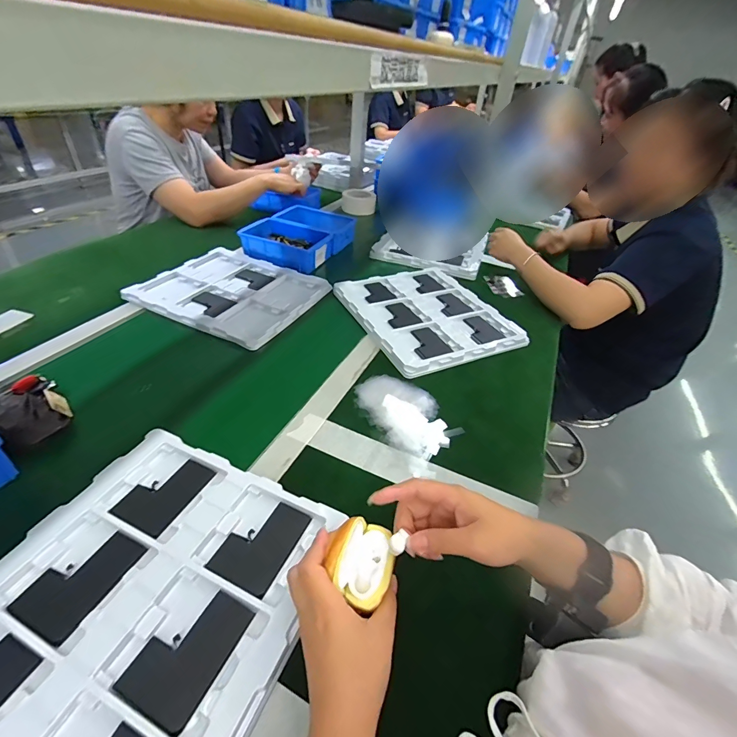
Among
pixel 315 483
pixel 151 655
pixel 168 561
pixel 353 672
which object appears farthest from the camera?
pixel 315 483

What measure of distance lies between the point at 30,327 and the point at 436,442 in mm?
722

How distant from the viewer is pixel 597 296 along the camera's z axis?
2.626ft

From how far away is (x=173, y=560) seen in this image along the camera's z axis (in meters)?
0.362

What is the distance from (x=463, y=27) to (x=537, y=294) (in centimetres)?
73.4

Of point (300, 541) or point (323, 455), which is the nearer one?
point (300, 541)

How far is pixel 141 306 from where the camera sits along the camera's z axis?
2.375 ft

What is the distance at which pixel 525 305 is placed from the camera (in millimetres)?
855

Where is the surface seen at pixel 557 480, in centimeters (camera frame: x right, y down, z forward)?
(63.9, 37.9, 127.8)

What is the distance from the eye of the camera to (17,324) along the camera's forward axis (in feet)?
2.186

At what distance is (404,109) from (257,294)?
2.249 metres

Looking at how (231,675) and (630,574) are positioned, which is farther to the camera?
(630,574)

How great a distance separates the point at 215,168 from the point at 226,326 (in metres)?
0.882

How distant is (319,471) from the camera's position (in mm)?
485

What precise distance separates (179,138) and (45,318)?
2.381ft

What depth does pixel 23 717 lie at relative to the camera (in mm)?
268

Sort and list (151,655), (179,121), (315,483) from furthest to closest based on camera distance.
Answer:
(179,121) > (315,483) > (151,655)

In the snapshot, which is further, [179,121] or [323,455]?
[179,121]

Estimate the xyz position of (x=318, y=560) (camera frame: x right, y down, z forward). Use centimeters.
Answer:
(-4.2, 16.0, 31.3)

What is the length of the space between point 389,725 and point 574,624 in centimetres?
16.7

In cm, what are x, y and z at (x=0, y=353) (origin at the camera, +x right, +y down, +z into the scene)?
(-57.5, -2.3, 59.0)

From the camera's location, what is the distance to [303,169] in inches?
48.62

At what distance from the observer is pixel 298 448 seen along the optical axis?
0.504 meters
